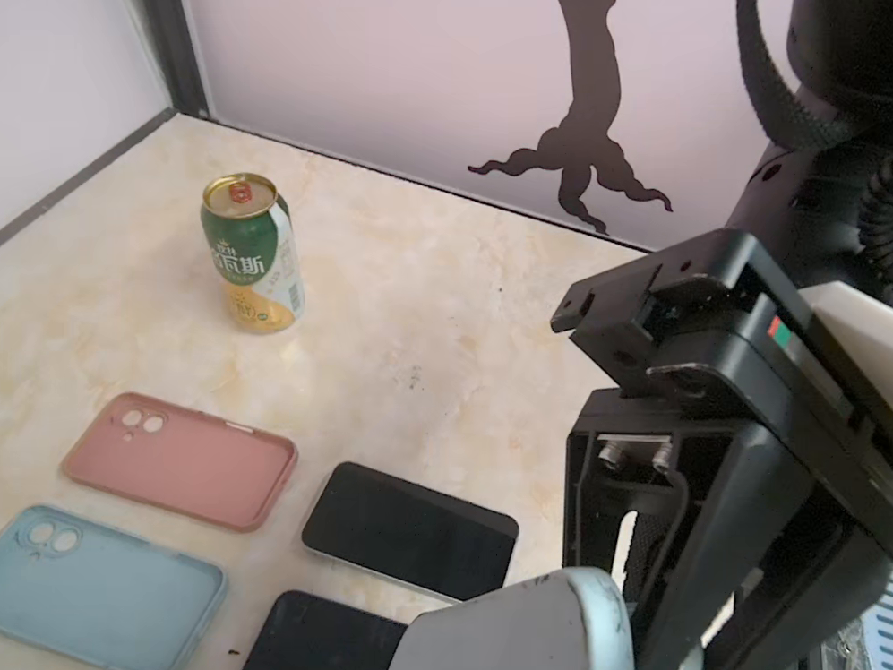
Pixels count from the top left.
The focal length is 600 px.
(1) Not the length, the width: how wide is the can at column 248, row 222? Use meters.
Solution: Probably around 0.063 meters.
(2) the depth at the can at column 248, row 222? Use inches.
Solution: It's roughly 18.0 inches from the lens.
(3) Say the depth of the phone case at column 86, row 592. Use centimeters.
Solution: It's 38.5 centimeters away.
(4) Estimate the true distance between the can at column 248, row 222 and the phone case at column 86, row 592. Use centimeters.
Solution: Around 26.3 centimeters.
